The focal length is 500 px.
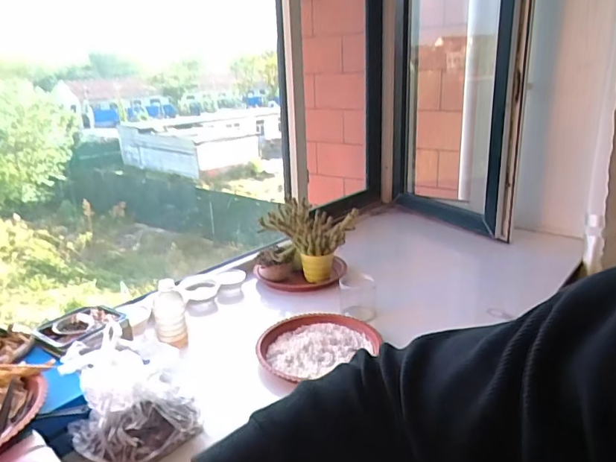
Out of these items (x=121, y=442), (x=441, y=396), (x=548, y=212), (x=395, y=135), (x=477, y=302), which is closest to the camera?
(x=441, y=396)

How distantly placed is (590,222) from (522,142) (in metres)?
0.300

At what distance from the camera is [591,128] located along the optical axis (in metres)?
1.467

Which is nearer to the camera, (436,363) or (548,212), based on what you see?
(436,363)

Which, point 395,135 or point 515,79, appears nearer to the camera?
point 515,79

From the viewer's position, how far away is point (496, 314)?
1.169 meters

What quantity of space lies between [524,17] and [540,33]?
105 mm

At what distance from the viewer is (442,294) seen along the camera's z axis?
4.516 feet

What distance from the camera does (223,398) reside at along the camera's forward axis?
1.184m

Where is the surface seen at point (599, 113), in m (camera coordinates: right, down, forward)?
(0.836, -0.337, 1.443)

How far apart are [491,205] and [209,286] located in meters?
0.846

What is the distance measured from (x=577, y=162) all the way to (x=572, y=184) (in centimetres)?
7.4

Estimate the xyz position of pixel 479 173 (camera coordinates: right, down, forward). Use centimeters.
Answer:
(78.6, -26.5, 230.8)

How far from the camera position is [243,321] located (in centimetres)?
122.1

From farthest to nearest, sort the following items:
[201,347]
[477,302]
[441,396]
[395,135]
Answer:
1. [395,135]
2. [477,302]
3. [201,347]
4. [441,396]

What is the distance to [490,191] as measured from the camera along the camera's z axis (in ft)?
4.849

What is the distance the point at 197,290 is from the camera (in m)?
1.240

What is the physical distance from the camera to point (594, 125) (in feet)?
4.771

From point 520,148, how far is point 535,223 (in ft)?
0.836

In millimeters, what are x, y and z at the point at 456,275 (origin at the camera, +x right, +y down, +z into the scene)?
(428, 127, 1445)

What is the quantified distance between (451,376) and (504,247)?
1320mm

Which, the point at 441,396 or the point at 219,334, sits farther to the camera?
the point at 219,334

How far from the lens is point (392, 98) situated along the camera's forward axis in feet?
6.143
